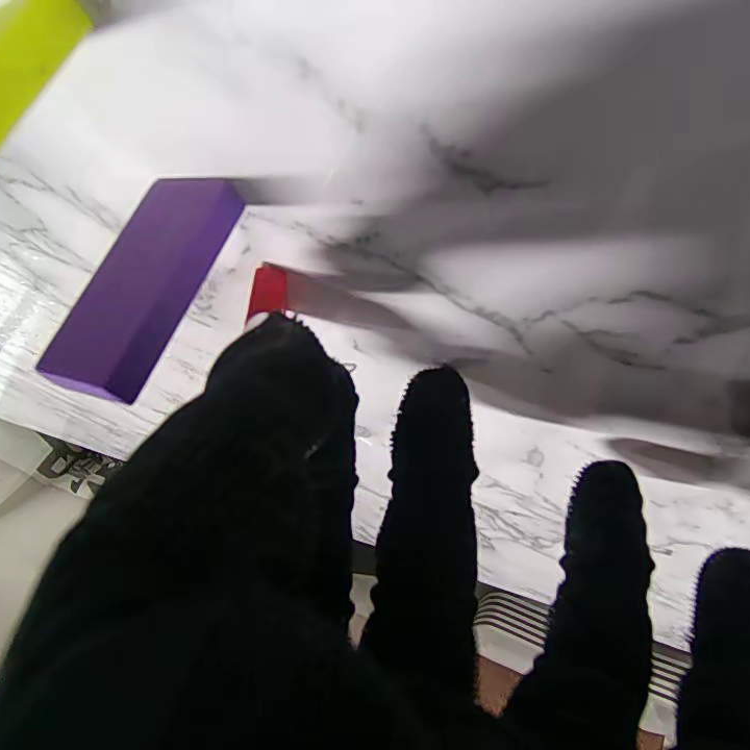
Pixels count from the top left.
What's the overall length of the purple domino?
4.3 centimetres.
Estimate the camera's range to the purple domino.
9.0 centimetres.
